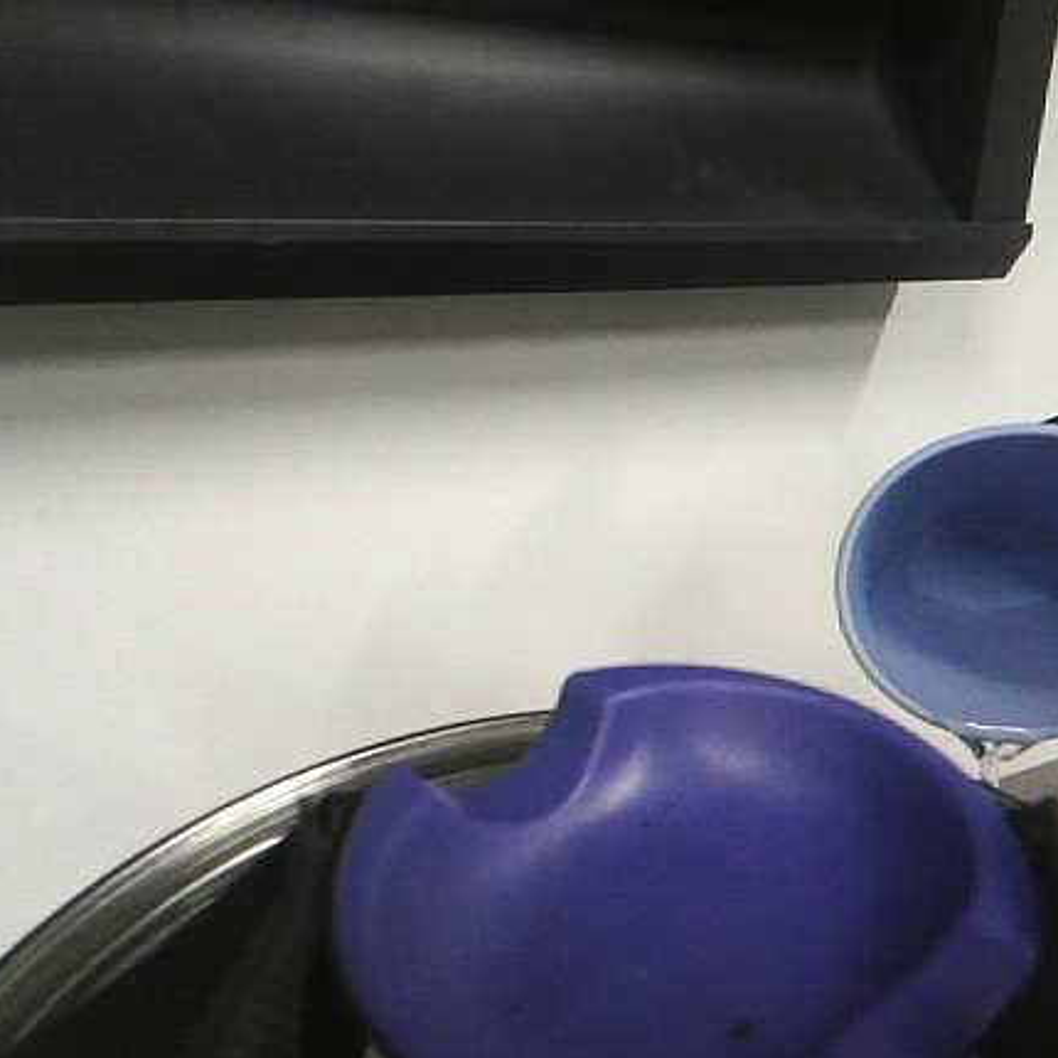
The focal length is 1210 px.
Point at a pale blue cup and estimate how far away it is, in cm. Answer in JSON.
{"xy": [1027, 567], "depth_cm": 33.2}
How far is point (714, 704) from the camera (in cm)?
12.3
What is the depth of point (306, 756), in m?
0.465
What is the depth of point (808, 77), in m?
0.487
